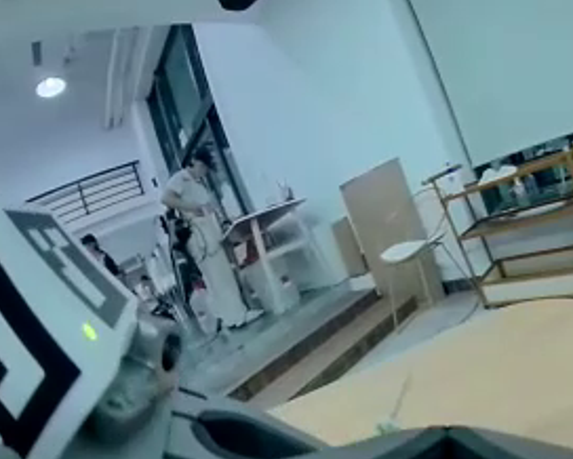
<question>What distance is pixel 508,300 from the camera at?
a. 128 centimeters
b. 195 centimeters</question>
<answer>a. 128 centimeters</answer>
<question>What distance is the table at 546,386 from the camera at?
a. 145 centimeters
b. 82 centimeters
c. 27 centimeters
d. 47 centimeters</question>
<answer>c. 27 centimeters</answer>
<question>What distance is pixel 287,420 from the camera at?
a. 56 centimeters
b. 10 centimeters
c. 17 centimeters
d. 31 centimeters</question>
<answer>a. 56 centimeters</answer>
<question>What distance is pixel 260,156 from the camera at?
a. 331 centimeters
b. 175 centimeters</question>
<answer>a. 331 centimeters</answer>
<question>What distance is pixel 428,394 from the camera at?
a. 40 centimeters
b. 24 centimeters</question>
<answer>a. 40 centimeters</answer>
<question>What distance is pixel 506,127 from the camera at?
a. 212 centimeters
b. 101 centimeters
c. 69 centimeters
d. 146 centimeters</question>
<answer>d. 146 centimeters</answer>
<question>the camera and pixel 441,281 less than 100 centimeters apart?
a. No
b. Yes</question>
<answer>a. No</answer>
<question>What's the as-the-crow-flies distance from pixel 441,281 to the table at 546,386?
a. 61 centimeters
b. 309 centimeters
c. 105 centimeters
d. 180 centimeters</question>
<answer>d. 180 centimeters</answer>
